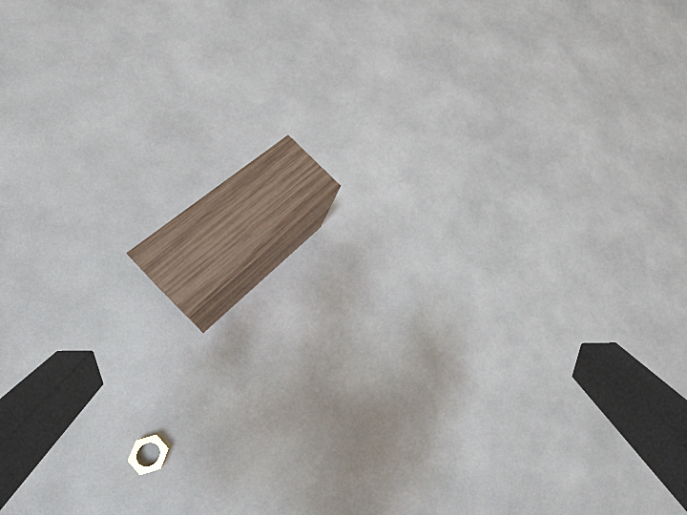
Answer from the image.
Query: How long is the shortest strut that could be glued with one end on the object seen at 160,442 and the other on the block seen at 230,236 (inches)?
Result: 2.6 inches.
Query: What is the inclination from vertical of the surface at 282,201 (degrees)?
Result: 90°.
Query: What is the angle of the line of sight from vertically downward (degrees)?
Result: 23°.
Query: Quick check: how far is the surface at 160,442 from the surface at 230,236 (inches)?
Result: 5.2 inches.
